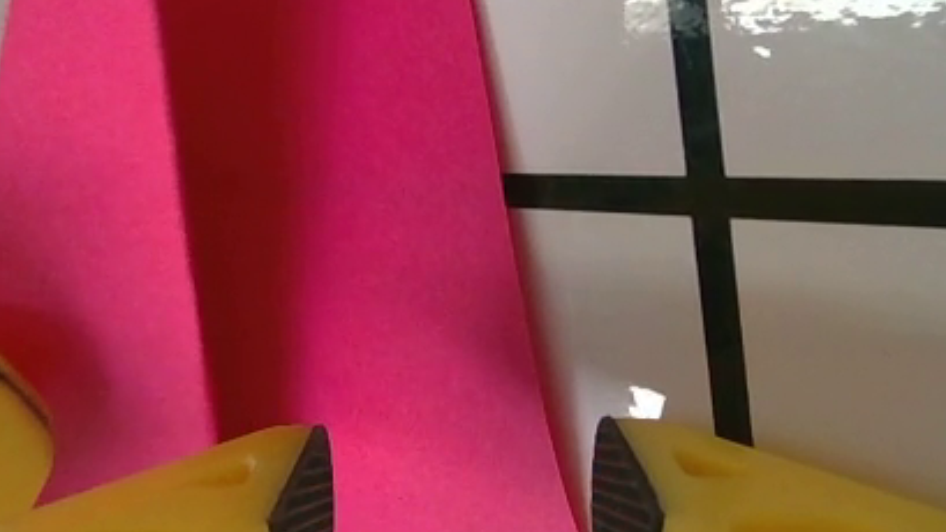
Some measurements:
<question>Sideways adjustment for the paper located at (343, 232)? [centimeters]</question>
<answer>1.5 cm left</answer>
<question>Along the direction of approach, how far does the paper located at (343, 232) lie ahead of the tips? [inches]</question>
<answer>roughly 1.3 in</answer>
